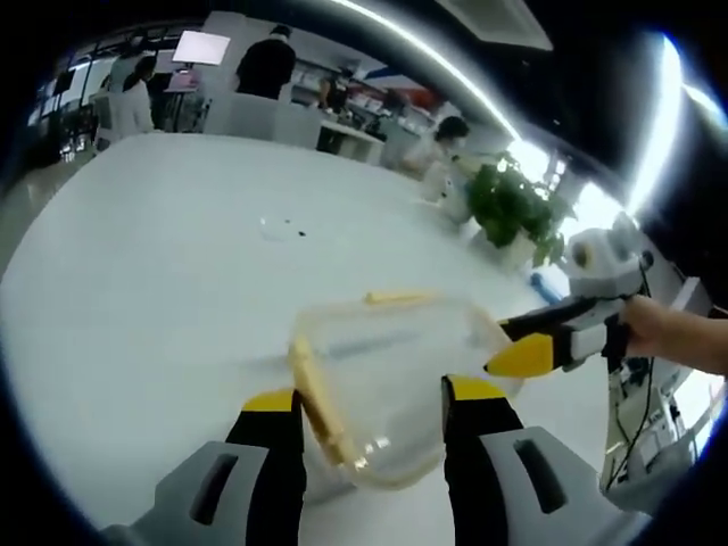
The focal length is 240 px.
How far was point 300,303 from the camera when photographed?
0.740 feet

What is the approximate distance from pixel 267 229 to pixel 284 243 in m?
0.038

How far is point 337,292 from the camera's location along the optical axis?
258mm

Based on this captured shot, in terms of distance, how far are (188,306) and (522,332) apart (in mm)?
310

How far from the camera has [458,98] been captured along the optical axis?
12.951ft

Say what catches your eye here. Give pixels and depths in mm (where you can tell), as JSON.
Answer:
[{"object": "plant", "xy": [514, 206], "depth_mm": 527}, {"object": "container", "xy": [393, 375]}]

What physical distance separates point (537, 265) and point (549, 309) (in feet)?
1.911

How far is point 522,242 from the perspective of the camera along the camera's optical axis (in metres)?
0.545

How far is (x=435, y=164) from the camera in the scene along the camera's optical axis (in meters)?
0.793

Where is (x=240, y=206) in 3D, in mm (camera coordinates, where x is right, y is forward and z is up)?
(-193, 311, 99)

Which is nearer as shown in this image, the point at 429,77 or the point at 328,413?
the point at 328,413

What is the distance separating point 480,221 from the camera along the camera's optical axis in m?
0.631

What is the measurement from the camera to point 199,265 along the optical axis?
0.199 metres

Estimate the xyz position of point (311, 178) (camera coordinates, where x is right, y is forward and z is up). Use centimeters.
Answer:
(-14.2, 52.9, 22.6)

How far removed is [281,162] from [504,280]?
0.647m

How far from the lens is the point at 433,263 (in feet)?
1.390

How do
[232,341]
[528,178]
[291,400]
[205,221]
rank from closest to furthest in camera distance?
[291,400], [232,341], [205,221], [528,178]

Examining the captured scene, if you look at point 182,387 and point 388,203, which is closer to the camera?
point 182,387
